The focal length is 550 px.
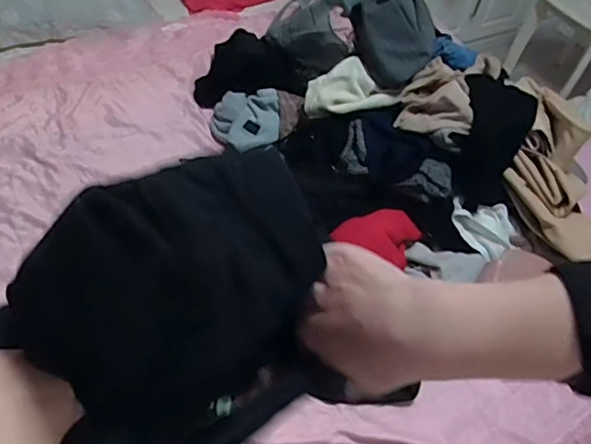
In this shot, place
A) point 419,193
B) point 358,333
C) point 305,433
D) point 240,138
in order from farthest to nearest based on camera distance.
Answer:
point 240,138 → point 419,193 → point 305,433 → point 358,333

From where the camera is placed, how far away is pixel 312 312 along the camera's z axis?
33.5 centimetres

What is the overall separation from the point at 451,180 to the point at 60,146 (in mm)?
967

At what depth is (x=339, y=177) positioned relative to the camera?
122.9 centimetres

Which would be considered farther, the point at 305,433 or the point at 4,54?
the point at 4,54

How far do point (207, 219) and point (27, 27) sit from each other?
160.6 cm

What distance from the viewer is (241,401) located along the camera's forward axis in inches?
13.46

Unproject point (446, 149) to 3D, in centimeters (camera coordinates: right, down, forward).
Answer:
(34.7, -16.8, 125.7)

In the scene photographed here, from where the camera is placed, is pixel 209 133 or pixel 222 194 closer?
pixel 222 194

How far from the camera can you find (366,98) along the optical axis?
1.352 meters

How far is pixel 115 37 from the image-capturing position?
1.719 meters

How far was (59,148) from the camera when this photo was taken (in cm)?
136.7

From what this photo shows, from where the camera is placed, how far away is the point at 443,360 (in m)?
0.279

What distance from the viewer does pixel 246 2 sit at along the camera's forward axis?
1935 millimetres

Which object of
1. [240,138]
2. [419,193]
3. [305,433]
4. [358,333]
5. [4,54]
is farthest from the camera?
[4,54]

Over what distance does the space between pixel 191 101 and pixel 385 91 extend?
0.549 meters

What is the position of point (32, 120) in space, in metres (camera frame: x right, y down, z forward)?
(-0.677, -0.261, 1.407)

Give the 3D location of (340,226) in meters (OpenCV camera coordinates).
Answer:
(0.100, 0.009, 1.207)

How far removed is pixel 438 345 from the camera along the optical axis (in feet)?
0.913

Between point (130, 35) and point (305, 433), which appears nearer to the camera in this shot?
point (305, 433)

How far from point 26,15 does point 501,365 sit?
1744mm

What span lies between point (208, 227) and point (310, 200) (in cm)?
91.1

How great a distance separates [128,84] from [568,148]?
1.161 m
